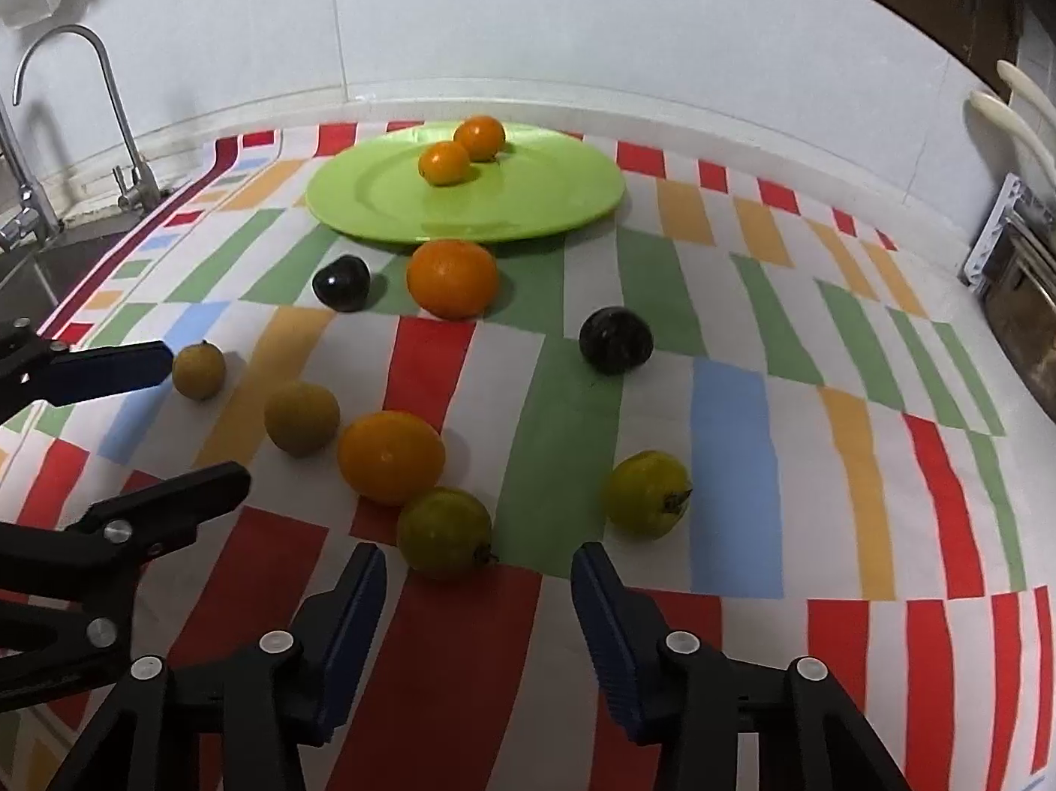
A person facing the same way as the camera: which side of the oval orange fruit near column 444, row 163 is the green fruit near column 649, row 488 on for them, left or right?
Right.
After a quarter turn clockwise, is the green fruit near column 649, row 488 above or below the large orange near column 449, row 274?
Below.
